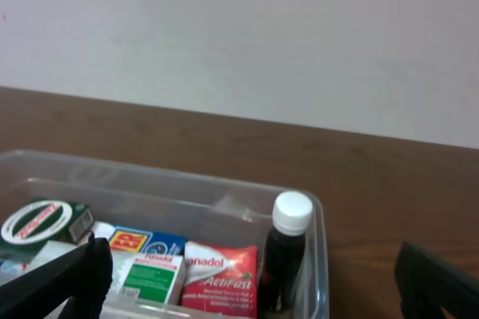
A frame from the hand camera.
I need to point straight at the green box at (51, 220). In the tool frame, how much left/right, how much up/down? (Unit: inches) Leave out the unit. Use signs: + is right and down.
[-7.4, +3.6]

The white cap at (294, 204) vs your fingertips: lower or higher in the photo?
higher

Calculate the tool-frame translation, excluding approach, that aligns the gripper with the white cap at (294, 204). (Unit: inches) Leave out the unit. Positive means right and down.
[+1.2, +1.9]

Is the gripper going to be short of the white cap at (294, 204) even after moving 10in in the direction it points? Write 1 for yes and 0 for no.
0

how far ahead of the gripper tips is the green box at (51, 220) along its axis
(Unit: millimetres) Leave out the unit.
145

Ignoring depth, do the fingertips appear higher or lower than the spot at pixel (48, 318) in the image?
higher

